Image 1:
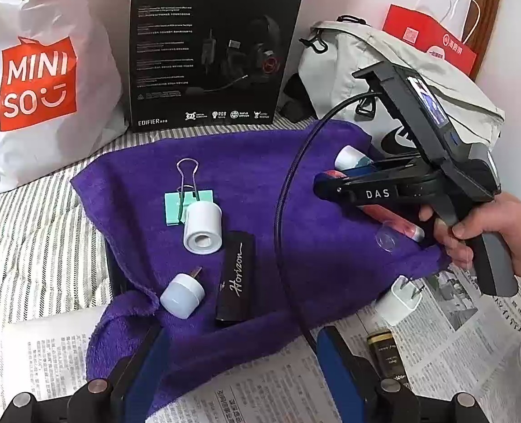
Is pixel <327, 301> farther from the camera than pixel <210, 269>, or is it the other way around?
pixel <210, 269>
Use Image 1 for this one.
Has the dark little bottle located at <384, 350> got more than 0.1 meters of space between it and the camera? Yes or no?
yes
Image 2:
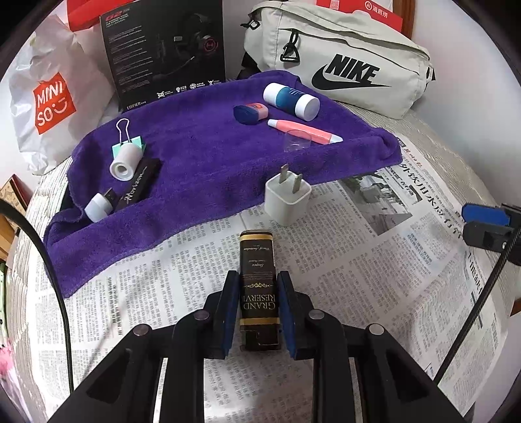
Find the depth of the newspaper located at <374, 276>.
0.126 meters
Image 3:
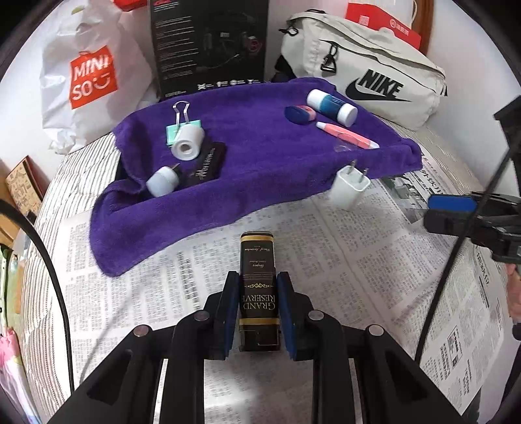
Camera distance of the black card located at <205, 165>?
0.174 meters
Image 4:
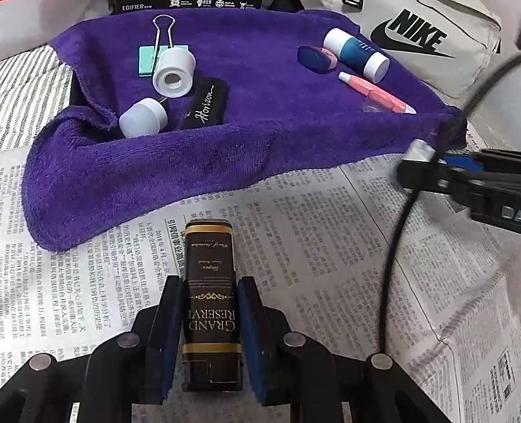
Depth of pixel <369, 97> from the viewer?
0.264 meters
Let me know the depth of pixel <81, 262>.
0.118 meters
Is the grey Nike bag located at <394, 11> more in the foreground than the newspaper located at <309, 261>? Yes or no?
no
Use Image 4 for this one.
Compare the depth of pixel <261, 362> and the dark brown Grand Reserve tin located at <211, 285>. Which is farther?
the dark brown Grand Reserve tin located at <211, 285>
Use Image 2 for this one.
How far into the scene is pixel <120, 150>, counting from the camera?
0.162 meters
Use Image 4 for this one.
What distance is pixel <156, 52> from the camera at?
0.199 meters
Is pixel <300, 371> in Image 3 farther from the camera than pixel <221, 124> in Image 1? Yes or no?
no
